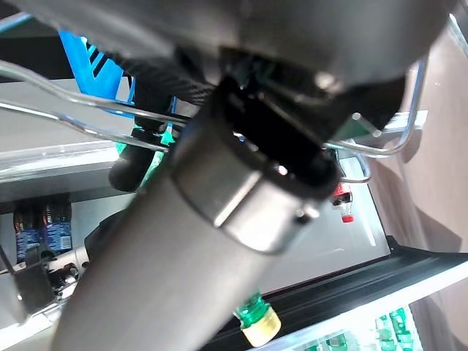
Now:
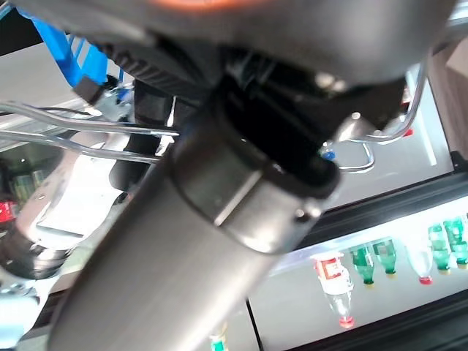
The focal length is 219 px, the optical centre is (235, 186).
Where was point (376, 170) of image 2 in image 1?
[324, 248]
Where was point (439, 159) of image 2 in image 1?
[377, 241]
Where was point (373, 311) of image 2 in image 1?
out of view
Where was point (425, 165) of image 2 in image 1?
[367, 245]
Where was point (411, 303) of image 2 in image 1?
out of view
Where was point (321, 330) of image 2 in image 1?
out of view
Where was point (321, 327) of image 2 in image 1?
out of view
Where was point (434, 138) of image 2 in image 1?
[372, 222]
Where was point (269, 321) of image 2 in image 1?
out of view
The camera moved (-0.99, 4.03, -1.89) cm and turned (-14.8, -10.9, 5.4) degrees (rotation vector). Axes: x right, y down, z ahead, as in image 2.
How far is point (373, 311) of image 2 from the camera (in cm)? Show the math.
Same point in image 1: out of view, so can't triangulate
Depth by eye ≈ 67.1 cm
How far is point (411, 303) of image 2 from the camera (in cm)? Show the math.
Same point in image 1: out of view, so can't triangulate
Depth by eye ≈ 67.1 cm
